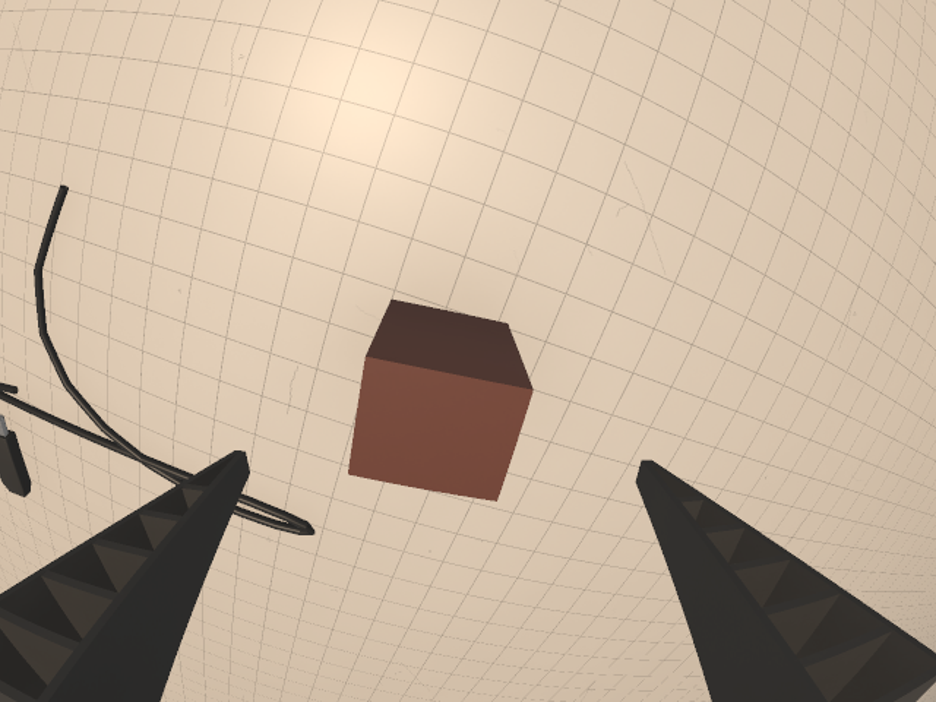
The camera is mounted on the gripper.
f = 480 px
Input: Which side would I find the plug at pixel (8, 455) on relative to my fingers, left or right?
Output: Left
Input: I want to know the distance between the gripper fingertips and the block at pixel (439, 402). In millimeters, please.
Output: About 32 mm
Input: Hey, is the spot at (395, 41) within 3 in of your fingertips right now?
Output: No
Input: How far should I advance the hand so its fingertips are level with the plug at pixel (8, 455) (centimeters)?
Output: About 2.4 cm
